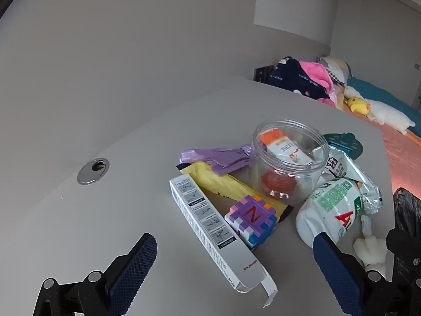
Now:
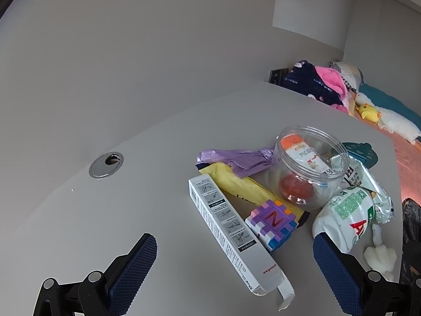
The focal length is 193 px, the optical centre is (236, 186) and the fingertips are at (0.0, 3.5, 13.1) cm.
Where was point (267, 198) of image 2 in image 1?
[246, 194]
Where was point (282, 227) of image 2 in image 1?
[262, 222]
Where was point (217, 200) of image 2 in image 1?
[197, 198]
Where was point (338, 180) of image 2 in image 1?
[319, 172]
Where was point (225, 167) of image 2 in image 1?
[205, 166]
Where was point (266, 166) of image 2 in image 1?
[247, 162]
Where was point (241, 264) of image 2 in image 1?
[221, 261]
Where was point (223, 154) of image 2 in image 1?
[203, 153]
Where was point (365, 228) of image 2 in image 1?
[353, 220]
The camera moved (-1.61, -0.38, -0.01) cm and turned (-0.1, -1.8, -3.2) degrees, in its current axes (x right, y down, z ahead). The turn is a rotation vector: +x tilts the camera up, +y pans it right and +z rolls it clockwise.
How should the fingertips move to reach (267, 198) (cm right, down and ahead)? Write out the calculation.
In image 1: (246, 194)
Lens distortion: small
Corrected for the turn = (246, 194) rotated by (0.1, 1.8, 3.2) degrees = (252, 194)
Parallax in x = 252 − 267 = -15 px
Pixels from centre = 252 − 236 = 16 px
Depth = (focal length × move right − pixels from centre × move ahead) / parallax = (193 × (-1.61) − 16 × (-0.01)) / (-15) = (-310.73 − (-0.16)) / (-15) = -310.57 / (-15) = 20.7 cm
Right of the camera = (x − centre x) × depth / focal length = (267 − 236) × 20.7 / 193 = 3.3 cm
Down from the camera = (y − centre y) × depth / focal length = (198 − 186) × 20.7 / 193 = 1.3 cm
From the fingertips = (right, down, depth) − fingertips = (3.3, 1.3, 20.7) − (0.0, 3.5, 13.1) = (3.3, -2.2, 7.6) cm
Would closing now pinch that exact spot? no
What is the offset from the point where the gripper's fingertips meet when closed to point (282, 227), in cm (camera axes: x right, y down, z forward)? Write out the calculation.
In image 1: (262, 222)
Lens distortion: too large to triangulate
Depth ≈ 17.3 cm
Right of the camera ≈ 4.3 cm
Down from the camera ≈ 3.8 cm
From the fingertips = (right, down, depth) − fingertips = (4.3, 3.8, 17.3) − (0.0, 3.5, 13.1) = (4.3, 0.3, 4.2) cm
Would closing now pinch that exact spot? no
